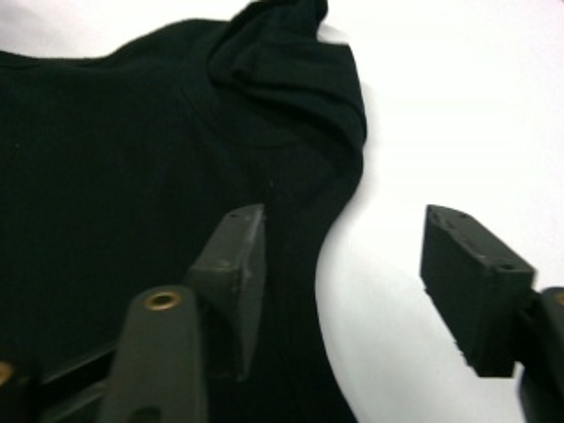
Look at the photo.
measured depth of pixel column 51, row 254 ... 18.2cm.
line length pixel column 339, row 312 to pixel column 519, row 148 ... 16.2cm.
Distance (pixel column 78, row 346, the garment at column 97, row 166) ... 9.7cm.
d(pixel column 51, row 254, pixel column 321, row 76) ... 17.0cm.
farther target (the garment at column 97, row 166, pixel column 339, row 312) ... The garment at column 97, row 166.
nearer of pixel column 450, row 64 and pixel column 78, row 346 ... Pixel column 78, row 346.
